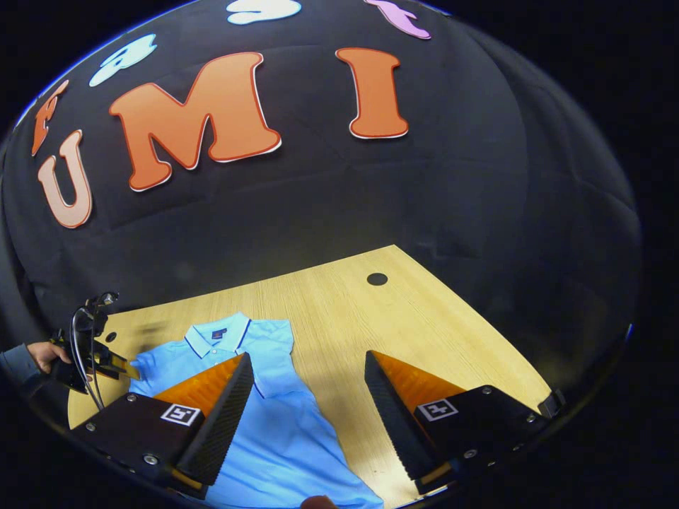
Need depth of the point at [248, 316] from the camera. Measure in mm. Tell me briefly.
About 472 millimetres.
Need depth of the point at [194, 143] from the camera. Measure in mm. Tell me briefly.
About 325 millimetres.
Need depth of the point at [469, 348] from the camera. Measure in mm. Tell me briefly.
About 337 millimetres.
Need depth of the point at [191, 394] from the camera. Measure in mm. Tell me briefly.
About 73 millimetres.
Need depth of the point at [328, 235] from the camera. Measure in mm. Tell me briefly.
About 578 millimetres.
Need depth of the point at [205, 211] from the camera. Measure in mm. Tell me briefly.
About 423 millimetres.
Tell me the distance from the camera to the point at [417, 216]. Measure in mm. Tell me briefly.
629 millimetres.
